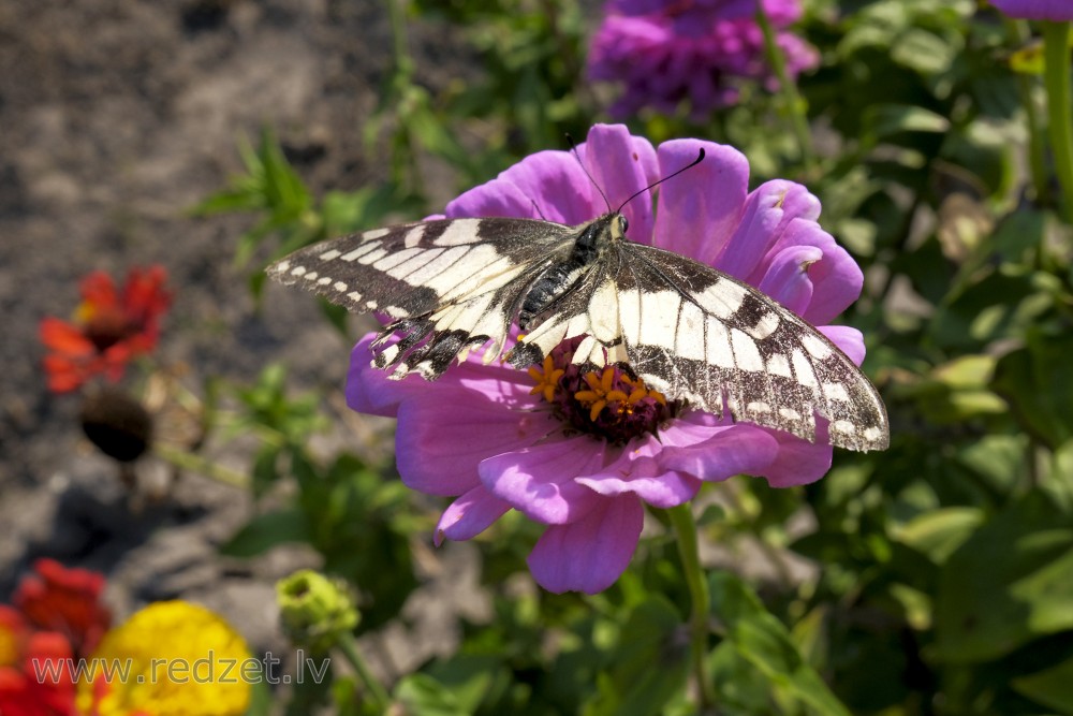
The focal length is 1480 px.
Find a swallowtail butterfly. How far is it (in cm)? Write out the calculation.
Pixel: (602, 306)
Edges: (276, 263), (877, 392)
Size in pixels = sqrt((877 - 276)^2 + (392 - 263)^2) = 615 px
True size: about 7.1 cm
Distance = focal length * true size / size in pixels = 1480 * 7.1 / 615 = 17.1 cm
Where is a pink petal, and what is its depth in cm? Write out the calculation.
Pixel: (457, 437)
Edges: (397, 454), (547, 418)
Size in pixels = sqrt((547 - 397)^2 + (454 - 418)^2) = 154 px
True size: about 1.8 cm
Distance = focal length * true size / size in pixels = 1480 * 1.8 / 154 = 17.3 cm
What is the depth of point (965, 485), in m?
0.242
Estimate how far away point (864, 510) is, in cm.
26.0
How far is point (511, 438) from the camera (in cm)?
18.4
